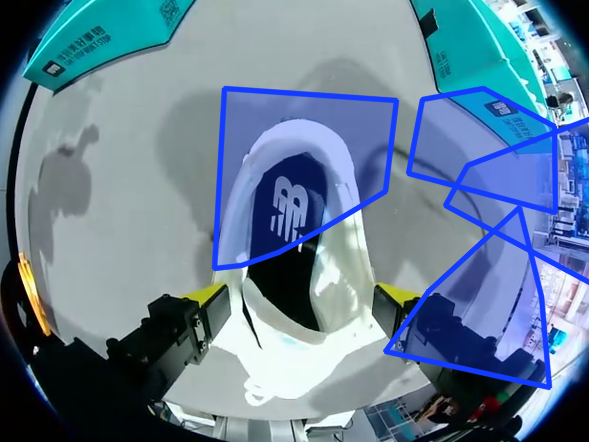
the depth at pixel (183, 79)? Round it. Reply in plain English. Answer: The depth is 17 cm.
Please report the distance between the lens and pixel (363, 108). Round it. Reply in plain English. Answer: Looks like 20 cm.
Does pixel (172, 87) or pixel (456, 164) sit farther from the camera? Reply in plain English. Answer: That's pixel (456, 164).
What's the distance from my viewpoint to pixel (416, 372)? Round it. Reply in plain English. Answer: Approximately 27 cm.
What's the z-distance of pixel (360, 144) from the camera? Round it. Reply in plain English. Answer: The depth is 20 cm.
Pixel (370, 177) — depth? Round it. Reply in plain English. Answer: The camera is 21 cm from pixel (370, 177).
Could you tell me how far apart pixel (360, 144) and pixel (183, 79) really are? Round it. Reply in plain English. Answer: roughly 22 cm
